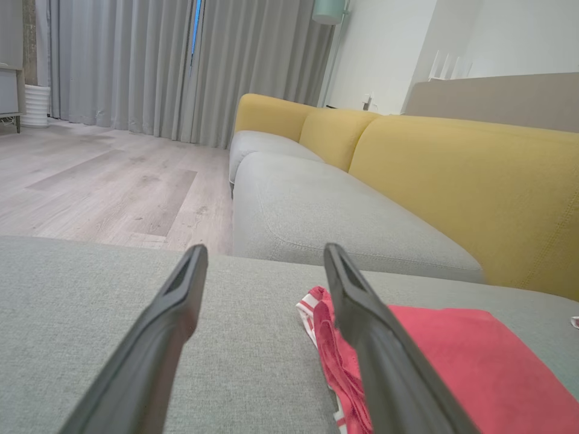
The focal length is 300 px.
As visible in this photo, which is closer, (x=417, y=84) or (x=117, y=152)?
(x=417, y=84)

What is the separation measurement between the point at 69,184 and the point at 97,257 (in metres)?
1.442

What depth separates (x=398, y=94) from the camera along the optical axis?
1905 mm

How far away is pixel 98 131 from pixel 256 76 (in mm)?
1791

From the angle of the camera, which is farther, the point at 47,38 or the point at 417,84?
the point at 47,38

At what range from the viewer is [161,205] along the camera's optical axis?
1.456 metres

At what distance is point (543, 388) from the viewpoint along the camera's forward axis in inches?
8.79

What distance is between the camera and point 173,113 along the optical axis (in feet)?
10.816

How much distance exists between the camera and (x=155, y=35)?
301.2 centimetres

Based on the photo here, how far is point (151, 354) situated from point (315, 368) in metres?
0.201

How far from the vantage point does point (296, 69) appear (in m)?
3.420

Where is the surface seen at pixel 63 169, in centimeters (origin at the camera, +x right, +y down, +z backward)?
(-131.6, -28.0, -160.4)

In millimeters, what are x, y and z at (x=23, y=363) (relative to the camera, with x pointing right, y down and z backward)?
(-179, 99, -174)

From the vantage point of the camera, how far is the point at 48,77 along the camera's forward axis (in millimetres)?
2908

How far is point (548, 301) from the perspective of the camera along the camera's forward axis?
0.529 meters

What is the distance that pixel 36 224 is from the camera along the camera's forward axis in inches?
39.61

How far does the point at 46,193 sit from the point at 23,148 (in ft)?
3.011

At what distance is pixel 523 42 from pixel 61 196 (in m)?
2.269

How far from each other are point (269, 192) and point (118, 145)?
2261 millimetres

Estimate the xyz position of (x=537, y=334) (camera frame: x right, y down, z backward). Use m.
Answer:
(0.304, 0.145, -0.371)

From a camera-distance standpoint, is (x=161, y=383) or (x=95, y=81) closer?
(x=161, y=383)

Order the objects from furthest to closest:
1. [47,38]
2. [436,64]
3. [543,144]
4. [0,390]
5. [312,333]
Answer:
[47,38], [436,64], [543,144], [312,333], [0,390]

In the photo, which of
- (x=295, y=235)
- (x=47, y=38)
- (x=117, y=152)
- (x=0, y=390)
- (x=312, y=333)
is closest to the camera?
(x=0, y=390)
